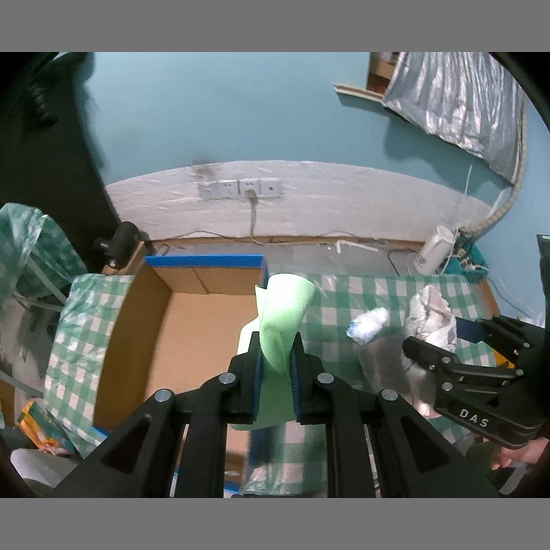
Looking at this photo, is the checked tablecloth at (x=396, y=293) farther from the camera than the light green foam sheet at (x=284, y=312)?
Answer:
Yes
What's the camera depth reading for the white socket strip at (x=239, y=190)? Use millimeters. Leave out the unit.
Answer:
787
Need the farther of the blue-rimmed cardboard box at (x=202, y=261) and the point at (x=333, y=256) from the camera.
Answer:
point at (x=333, y=256)
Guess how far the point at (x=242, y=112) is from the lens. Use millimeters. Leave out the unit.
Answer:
528
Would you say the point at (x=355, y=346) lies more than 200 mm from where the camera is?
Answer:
Yes
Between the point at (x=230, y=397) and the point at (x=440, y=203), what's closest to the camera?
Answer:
point at (x=230, y=397)
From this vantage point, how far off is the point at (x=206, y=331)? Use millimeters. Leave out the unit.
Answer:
358
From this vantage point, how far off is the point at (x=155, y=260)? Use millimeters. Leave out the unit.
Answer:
323
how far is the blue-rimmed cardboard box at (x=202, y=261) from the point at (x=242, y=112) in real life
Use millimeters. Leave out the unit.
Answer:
575
